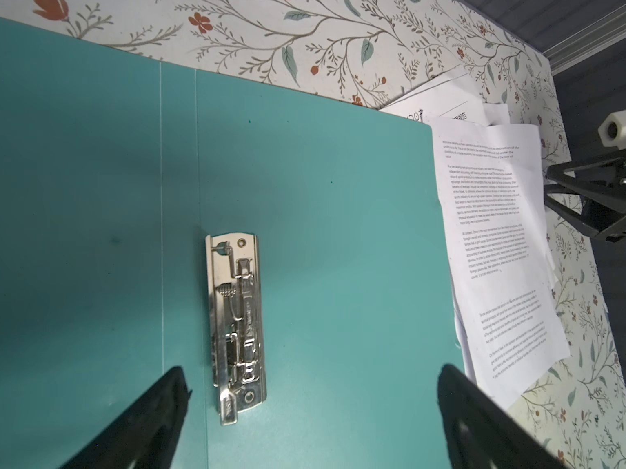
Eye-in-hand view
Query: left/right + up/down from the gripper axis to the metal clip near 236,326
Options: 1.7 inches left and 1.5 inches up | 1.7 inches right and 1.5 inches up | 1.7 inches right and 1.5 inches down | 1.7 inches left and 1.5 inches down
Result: 1.7 inches left and 1.5 inches down
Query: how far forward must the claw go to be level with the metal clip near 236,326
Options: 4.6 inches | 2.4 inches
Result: 2.4 inches
